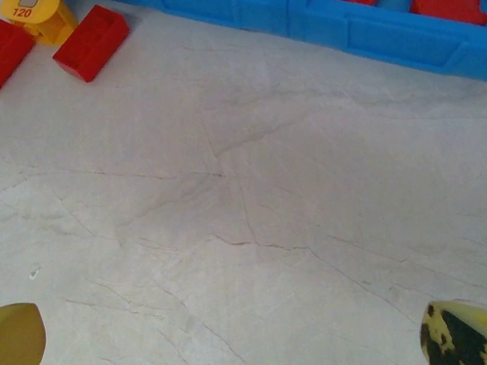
### Scanning the photo from its left edge to its right, does the centre come before or after the yellow lego located at (33, 7)? Format: JSON
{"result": "after"}

### Sliding the yellow lego located at (33, 7) straight sideways out of the frame, which way is the longer trip, left or right? Format: JSON
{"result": "right"}

